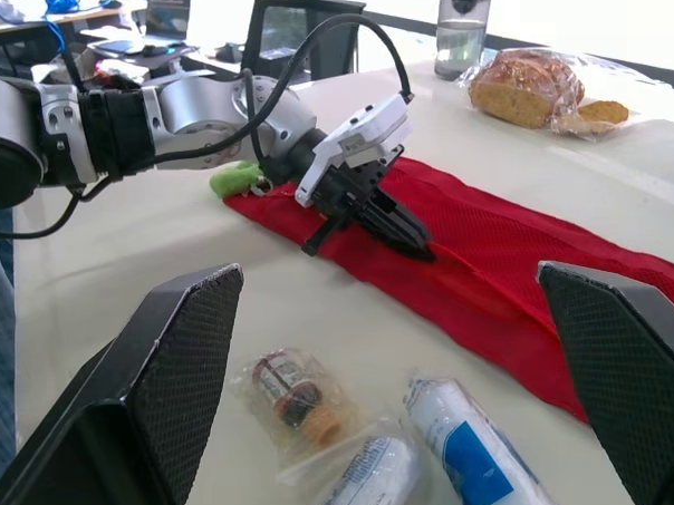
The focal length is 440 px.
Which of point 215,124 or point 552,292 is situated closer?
point 552,292

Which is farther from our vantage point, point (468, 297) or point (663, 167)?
point (663, 167)

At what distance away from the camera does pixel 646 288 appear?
0.248ft

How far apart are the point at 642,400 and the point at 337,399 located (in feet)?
0.67

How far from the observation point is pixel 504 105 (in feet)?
1.96

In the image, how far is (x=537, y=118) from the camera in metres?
0.57

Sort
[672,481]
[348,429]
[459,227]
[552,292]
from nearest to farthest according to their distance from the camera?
1. [672,481]
2. [552,292]
3. [348,429]
4. [459,227]

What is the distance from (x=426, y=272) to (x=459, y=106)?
424mm

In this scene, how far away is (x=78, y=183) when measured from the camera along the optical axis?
0.32 meters

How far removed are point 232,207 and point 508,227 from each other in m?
0.27

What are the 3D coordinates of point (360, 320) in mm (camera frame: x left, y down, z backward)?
(-17, 49, -319)

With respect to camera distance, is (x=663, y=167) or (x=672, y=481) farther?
(x=663, y=167)

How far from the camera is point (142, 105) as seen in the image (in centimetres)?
31.7

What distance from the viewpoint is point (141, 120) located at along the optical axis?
0.32 meters

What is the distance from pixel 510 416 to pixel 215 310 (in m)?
0.22

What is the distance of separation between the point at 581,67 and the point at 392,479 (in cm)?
60.6

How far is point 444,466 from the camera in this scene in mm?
215

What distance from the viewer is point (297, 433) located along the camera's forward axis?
250 millimetres

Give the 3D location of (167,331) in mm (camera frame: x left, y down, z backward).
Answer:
(26, 12, -67)

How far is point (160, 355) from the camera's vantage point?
2.52 inches

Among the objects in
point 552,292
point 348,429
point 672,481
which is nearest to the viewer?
point 672,481

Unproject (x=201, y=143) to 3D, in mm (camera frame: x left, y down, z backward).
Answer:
(102, -83, -331)

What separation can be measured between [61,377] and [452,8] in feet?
2.48
